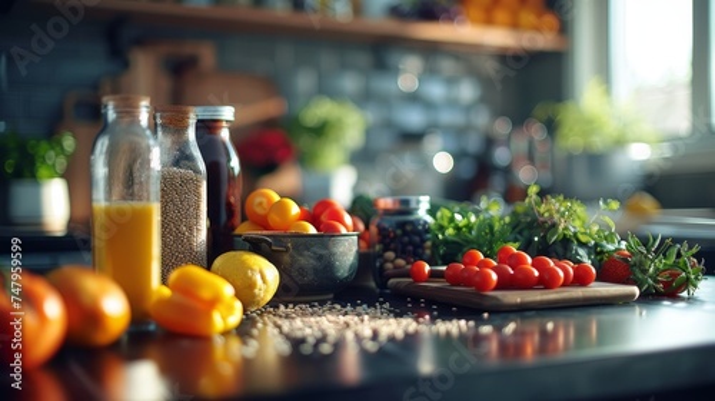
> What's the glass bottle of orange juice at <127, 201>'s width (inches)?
Around 2.5 in across.
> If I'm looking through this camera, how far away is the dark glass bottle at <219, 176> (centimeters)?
The depth is 138.9 cm.
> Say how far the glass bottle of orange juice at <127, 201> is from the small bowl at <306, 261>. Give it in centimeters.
roughly 22.8 cm
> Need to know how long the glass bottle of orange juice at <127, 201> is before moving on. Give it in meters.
About 0.219 m, I think.
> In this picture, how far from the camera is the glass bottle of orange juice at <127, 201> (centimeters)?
Maybe 119.3 cm.
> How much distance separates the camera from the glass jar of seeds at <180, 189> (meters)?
Its depth is about 1.288 m.
